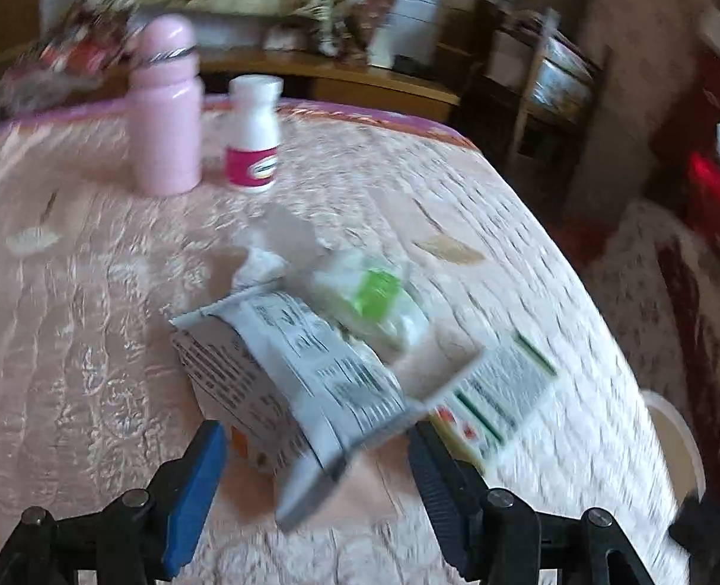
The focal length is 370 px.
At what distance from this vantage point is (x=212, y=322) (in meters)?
0.18

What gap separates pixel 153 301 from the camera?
0.691 feet

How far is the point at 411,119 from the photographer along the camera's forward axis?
0.62 metres

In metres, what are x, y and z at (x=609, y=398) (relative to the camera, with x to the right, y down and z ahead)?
(0.220, 0.082, 0.252)

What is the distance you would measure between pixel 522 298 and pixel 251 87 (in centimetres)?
29.6

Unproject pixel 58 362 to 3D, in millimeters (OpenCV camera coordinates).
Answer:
(-180, 37, 161)

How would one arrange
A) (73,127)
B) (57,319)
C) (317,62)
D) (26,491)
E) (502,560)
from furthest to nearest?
(317,62), (73,127), (57,319), (26,491), (502,560)

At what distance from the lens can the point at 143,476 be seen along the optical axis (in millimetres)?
136

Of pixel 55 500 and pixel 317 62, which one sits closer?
pixel 55 500

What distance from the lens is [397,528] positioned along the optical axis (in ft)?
0.50

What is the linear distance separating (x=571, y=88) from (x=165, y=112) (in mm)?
1465

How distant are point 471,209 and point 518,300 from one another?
145 millimetres

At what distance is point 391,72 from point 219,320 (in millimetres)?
1439

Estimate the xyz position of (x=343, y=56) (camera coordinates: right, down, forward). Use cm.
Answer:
(-3.4, -92.7, 120.3)

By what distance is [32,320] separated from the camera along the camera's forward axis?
0.568 ft

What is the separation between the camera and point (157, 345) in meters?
0.19

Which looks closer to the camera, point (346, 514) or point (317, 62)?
point (346, 514)

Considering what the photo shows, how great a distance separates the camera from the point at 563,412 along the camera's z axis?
22.9 cm

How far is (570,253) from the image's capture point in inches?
45.26

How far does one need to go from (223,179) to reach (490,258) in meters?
0.27

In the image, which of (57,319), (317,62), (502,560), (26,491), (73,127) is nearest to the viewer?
(502,560)

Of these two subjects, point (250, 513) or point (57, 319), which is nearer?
point (250, 513)

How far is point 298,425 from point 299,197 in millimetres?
246
